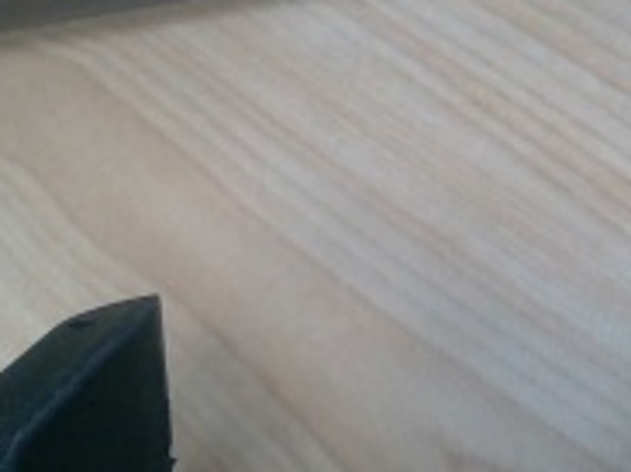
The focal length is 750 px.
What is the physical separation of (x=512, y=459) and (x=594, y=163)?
56 mm

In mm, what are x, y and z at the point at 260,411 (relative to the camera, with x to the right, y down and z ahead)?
(-8, 26, 109)

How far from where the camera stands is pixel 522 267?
0.386 feet

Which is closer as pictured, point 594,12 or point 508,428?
point 508,428

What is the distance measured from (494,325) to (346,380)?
0.024 meters

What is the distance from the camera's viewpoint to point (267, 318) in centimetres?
11.8

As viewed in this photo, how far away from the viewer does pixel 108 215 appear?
133mm

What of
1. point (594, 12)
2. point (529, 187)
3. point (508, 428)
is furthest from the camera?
point (594, 12)

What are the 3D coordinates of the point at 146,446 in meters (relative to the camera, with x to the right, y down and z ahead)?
(-0.019, 0.024, 0.085)

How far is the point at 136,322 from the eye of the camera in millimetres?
84

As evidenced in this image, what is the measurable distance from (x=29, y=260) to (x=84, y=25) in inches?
2.25

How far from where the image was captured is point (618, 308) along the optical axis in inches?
4.40

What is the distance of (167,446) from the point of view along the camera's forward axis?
0.314 ft

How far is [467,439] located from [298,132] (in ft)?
0.212

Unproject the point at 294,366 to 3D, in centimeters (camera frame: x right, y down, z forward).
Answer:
(-0.3, 2.0, 11.2)

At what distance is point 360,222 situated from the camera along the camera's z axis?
0.414 ft

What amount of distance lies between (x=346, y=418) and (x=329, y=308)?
19 millimetres

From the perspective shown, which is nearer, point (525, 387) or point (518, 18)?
point (525, 387)

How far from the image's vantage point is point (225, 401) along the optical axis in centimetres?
11.0

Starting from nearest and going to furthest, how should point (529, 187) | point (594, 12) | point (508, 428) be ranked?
point (508, 428), point (529, 187), point (594, 12)

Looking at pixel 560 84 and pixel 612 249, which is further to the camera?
pixel 560 84

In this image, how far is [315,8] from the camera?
15.8 cm

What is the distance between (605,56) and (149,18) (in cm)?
9.1
